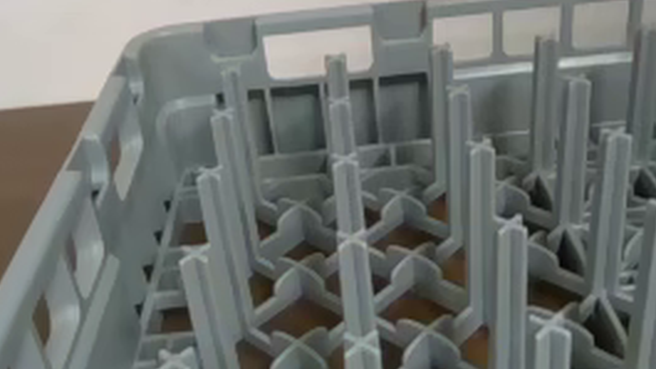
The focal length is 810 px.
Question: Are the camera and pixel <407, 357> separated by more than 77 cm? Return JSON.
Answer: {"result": false}

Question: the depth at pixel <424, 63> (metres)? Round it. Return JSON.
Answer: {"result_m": 0.47}

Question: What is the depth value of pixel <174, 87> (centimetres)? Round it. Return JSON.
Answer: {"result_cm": 46}

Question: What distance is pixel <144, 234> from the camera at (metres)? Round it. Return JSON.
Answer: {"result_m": 0.39}

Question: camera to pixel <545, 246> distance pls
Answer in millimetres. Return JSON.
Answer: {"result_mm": 398}

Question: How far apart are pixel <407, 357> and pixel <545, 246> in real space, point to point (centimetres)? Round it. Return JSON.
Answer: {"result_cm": 11}

